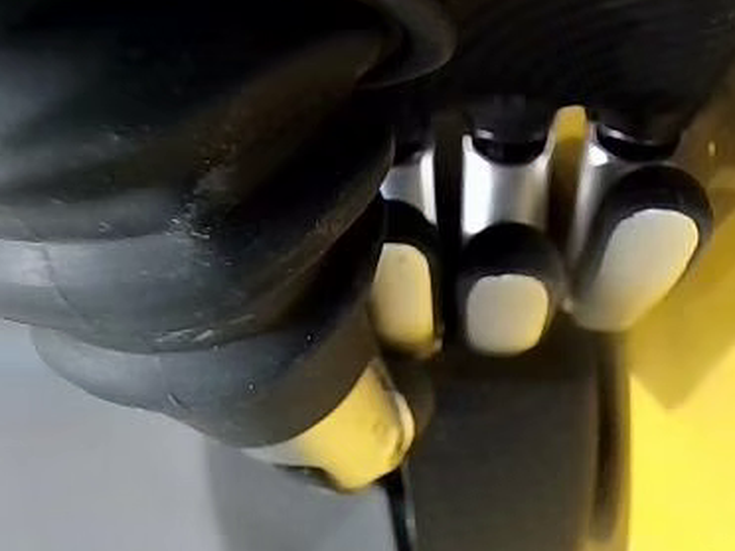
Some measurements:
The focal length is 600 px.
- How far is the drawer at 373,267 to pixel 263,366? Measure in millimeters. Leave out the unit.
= Can't see any drawer.
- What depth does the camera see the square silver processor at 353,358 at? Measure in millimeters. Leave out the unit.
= No square silver processor visible.
